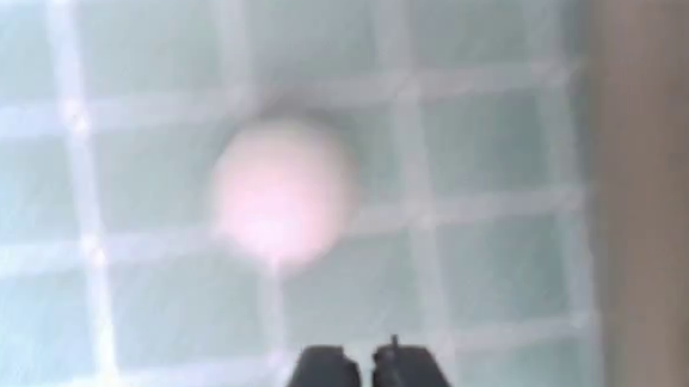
Q: Say whether the surface at x=498, y=85 is located less than 60 cm from the camera that shot this. True or false?
A: true
Q: Say whether the surface at x=324, y=223 is located less than 51 cm from the camera that shot this. True or false?
A: true
Q: Say whether the surface at x=493, y=386 is located less than 70 cm from the camera that shot this. True or false?
A: true
Q: Say whether the surface at x=577, y=364 is located less than 20 cm from the camera that shot this. True or false?
A: false
Q: Say whether the surface at x=536, y=307 is located less than 50 cm from the camera that shot this. True or false?
A: true
